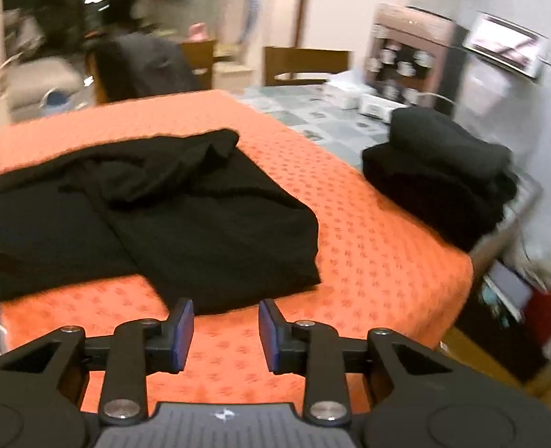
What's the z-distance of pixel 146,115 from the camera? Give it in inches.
32.4 inches.
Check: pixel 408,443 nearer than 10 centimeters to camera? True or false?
True.
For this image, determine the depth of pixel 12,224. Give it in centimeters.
43.8 centimeters.
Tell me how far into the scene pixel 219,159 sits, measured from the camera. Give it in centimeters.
64.4 centimeters.
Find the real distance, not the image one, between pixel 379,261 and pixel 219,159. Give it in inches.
13.2 inches.
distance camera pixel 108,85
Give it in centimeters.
100.4 centimeters.
